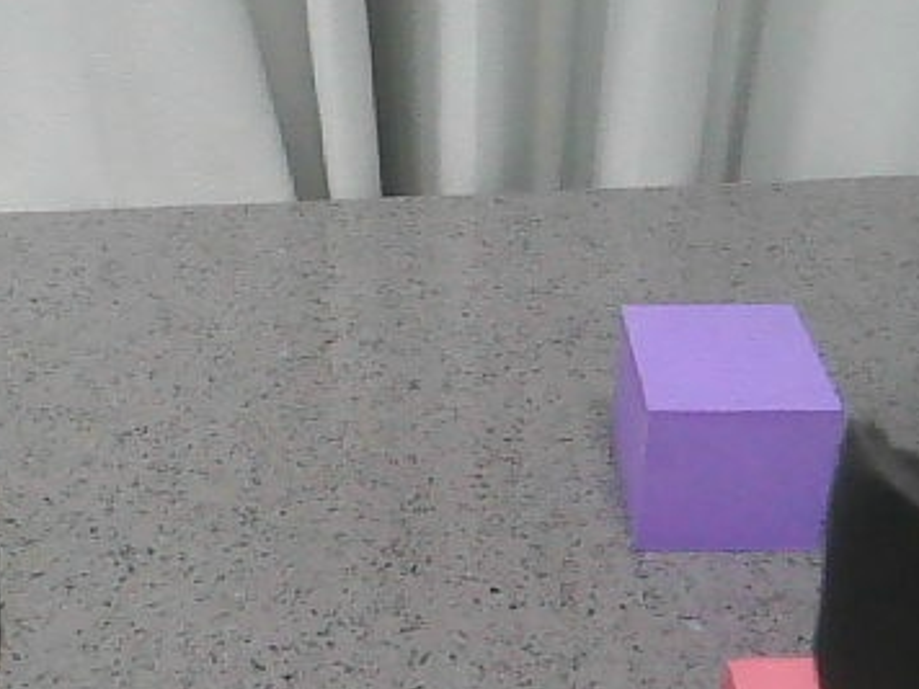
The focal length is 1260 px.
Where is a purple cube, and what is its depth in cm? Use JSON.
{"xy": [729, 409], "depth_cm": 39.7}
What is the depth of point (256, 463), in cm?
47.0
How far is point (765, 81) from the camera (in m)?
0.667
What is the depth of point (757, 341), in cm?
42.6
